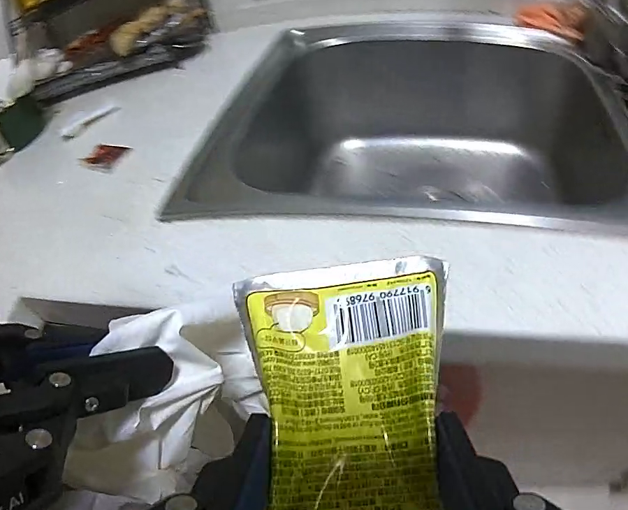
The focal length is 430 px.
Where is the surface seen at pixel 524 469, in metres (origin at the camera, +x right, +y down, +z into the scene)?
(0.332, 0.334, 0.545)

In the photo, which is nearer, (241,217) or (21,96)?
(241,217)

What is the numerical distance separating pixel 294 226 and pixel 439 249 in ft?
0.324

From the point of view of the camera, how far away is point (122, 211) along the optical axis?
1.175 feet

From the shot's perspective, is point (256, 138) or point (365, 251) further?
point (256, 138)

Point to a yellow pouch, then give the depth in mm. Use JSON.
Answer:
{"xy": [352, 410], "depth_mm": 91}

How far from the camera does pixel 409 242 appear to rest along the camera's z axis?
26.0cm

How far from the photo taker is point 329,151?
592 millimetres

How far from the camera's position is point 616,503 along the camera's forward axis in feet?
1.956

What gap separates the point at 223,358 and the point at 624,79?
505 millimetres

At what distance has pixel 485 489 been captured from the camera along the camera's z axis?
69 millimetres

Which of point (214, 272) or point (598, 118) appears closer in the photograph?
point (214, 272)

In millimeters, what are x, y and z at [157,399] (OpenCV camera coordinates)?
(-47, 41, 114)

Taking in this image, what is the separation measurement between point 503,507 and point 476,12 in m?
0.637

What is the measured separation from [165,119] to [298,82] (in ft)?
0.551

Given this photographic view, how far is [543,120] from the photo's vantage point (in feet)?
1.621

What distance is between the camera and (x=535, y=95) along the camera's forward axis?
1.575 feet

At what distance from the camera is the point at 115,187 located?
39.0 cm
